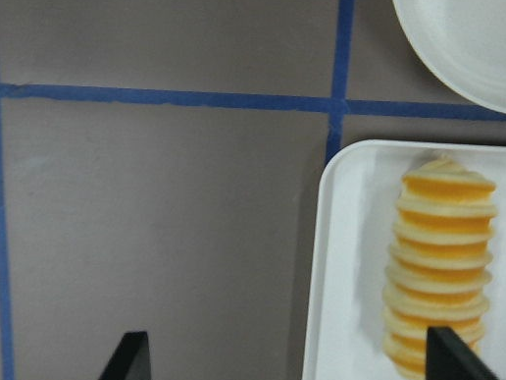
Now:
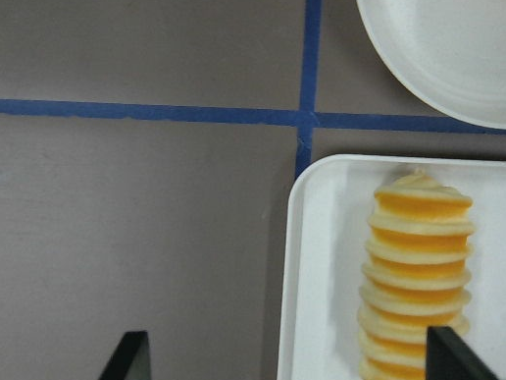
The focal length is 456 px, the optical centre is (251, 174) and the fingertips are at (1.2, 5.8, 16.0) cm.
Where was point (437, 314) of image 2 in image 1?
[460, 292]
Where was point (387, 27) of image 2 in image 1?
[418, 18]
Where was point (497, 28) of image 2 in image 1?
out of view
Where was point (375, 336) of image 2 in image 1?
[399, 312]
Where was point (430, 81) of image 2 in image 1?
[457, 70]
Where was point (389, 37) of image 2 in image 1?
[420, 27]
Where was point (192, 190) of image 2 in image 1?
[227, 173]
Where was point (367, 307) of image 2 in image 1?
[392, 286]
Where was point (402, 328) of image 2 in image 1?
[426, 305]
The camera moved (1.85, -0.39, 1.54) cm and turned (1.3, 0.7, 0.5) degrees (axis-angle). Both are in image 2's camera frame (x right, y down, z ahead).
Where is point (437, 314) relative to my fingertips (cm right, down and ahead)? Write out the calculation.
In image 1: (460, 292)
Lens distortion: small
Without the rotation = (460, 292) rotated by (-1.3, -0.7, -0.5) degrees = (456, 301)
Shift in x = 456 - 437 = 19 px
Pixels from centre = 456 - 251 = 205 px
Depth = (focal length * move right - pixels from centre * move ahead) / shift = (456 * 1.85 - 205 * 1.54) / 19 = (843.6 - 315.7) / 19 = 527.9 / 19 = 27.8 cm
Right of the camera = (x - centre x) * depth / focal length = (437 - 251) * 27.8 / 456 = 11.3 cm
Down from the camera = (y - centre y) * depth / focal length = (314 - 174) * 27.8 / 456 = 8.5 cm
Offset = (right, down, depth) - fingertips = (11.3, 8.5, 27.8) - (1.2, 5.8, 16.0) = (10.1, 2.7, 11.8) cm
Would closing now pinch that exact spot? no
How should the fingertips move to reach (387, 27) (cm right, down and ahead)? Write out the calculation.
In image 1: (418, 18)
Lens distortion: small
Without the rotation = (418, 18) rotated by (-1.3, -0.7, -0.5) degrees = (409, 29)
Shift in x = 409 - 387 = 22 px
Pixels from centre = 409 - 251 = 158 px
Depth = (focal length * move right - pixels from centre * move ahead) / shift = (456 * 1.85 - 158 * 1.54) / 22 = (843.6 - 243.32) / 22 = 600.28 / 22 = 27.3 cm
Right of the camera = (x - centre x) * depth / focal length = (387 - 251) * 27.3 / 456 = 8.1 cm
Down from the camera = (y - centre y) * depth / focal length = (27 - 174) * 27.3 / 456 = -8.8 cm
Offset = (right, down, depth) - fingertips = (8.1, -8.8, 27.3) - (1.2, 5.8, 16.0) = (6.9, -14.6, 11.3) cm
Would closing now pinch that exact spot? no
